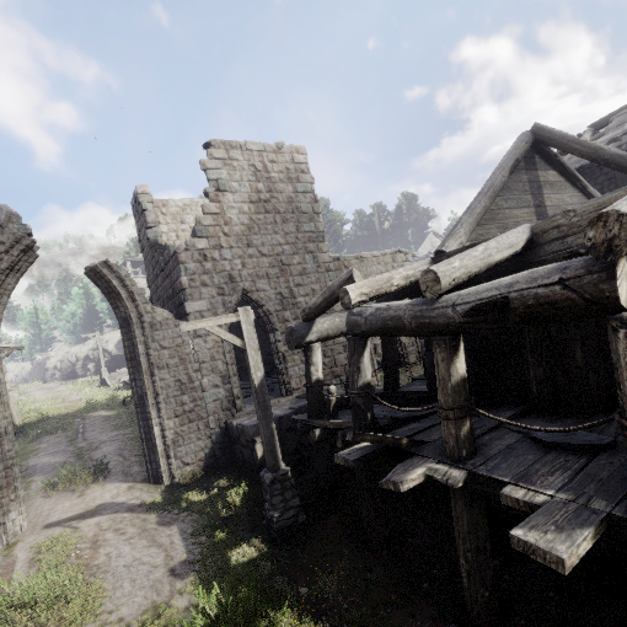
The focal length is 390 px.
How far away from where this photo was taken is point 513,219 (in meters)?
10.0

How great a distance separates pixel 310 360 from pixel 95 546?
6.26m

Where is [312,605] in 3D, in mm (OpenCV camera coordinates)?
(0, 4584, 6333)

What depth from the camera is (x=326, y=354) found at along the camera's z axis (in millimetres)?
15193

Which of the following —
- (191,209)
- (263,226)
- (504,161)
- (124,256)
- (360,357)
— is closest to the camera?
(360,357)

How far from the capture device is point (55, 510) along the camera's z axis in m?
11.2

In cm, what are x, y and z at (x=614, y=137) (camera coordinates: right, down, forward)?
(1314, -772, 1659)

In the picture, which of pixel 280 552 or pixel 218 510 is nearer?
pixel 280 552

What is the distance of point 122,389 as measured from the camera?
29.6 metres

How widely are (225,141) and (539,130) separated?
10.3 metres

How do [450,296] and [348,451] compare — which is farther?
[348,451]

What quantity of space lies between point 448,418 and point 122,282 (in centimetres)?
1028

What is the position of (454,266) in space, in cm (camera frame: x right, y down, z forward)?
(194, -66, 534)

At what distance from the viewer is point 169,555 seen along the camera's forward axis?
26.6 ft

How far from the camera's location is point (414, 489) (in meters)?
9.07

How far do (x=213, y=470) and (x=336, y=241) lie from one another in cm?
4359

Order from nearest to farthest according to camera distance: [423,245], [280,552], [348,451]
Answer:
[348,451], [280,552], [423,245]

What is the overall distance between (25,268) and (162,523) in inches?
306

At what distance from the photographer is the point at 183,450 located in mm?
12209

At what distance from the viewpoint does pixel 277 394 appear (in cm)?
1529

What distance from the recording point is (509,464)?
16.0 feet

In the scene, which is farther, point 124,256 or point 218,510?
point 124,256

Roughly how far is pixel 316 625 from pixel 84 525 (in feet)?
23.3
